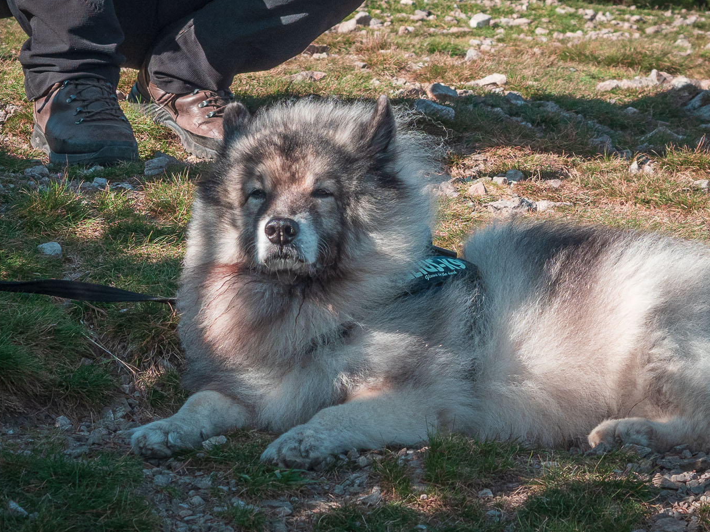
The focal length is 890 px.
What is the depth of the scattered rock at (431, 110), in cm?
668.0
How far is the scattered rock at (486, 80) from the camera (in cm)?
777.0
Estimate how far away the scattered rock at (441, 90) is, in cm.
721.5
